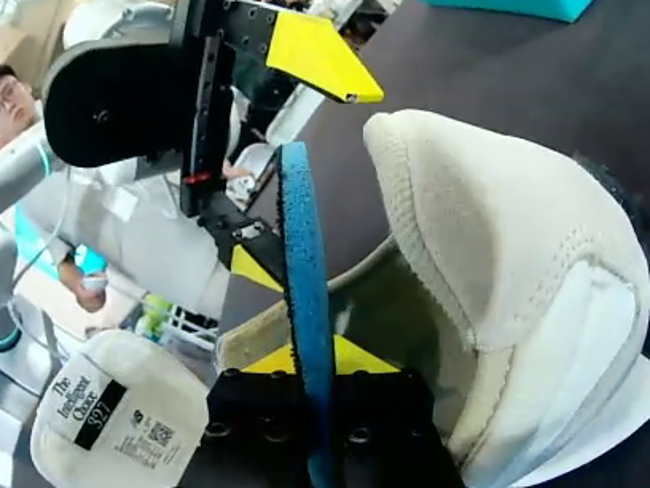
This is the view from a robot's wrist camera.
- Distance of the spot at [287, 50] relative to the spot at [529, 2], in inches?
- 9.3 in
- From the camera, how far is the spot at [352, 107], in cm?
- 51.2 cm
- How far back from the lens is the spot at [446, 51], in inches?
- 12.3 in
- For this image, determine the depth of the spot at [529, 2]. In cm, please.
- 18.0 cm
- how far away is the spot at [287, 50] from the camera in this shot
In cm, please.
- 9.8 cm
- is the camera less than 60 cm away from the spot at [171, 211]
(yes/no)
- no
